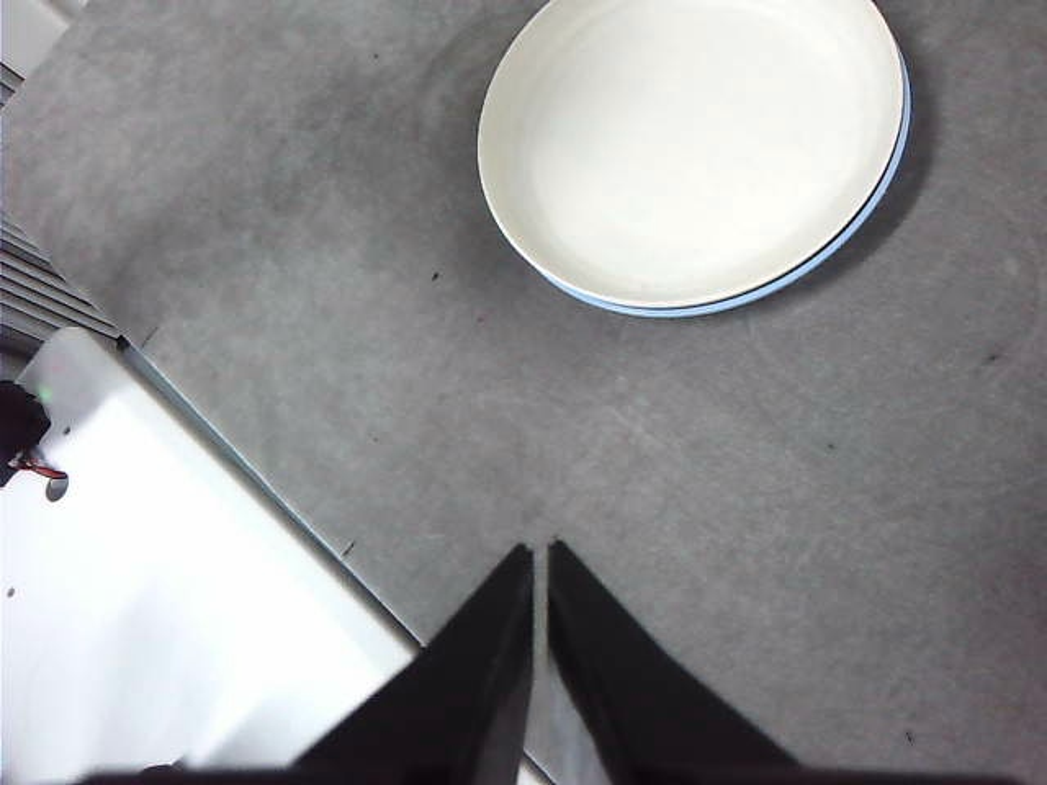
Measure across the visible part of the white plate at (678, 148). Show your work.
Actual span ≈ 20.2 cm
Edge pixels: (478, 154), (892, 154)
Span in pixels = 892 - 478 = 414 px
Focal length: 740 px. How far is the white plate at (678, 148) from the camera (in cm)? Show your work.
Depth = focal length × actual span / span in pixels = 740 × 20.2 / 414 = 36.1 cm
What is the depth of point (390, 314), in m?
0.425
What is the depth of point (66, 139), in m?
0.591
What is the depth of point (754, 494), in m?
0.323
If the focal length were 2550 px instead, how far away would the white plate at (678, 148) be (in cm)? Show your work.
Depth = focal length × actual span / span in pixels = 2550 × 20.2 / 414 = 124.4 cm
